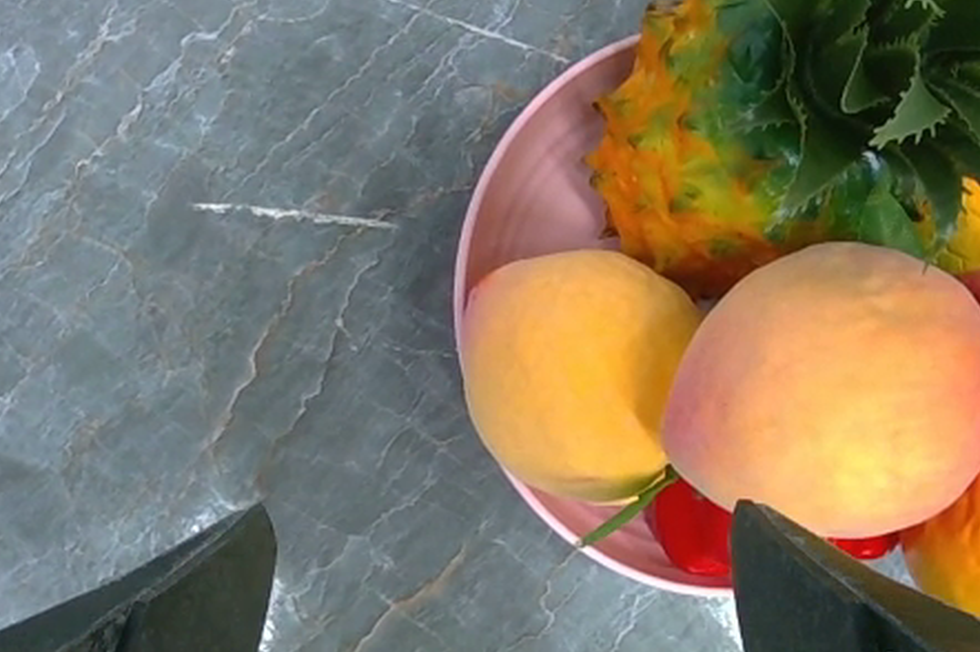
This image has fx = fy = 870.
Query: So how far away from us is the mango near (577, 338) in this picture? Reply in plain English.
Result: About 0.236 m.
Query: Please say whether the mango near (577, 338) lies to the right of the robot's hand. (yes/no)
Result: Yes
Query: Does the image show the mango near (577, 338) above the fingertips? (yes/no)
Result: Yes.
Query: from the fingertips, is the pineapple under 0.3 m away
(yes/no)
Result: Yes
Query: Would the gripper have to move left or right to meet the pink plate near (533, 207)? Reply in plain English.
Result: The answer is right.
